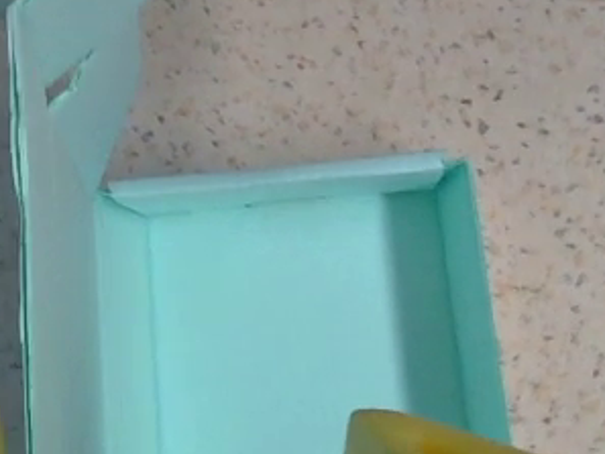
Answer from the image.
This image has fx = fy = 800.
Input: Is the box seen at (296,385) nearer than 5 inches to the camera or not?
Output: no
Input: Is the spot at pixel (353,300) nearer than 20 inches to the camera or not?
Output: yes
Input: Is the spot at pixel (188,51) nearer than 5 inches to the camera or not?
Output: no
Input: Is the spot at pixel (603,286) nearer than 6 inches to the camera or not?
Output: no
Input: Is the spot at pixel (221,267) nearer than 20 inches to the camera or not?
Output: yes
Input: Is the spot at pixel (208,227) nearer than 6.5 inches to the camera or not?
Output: no
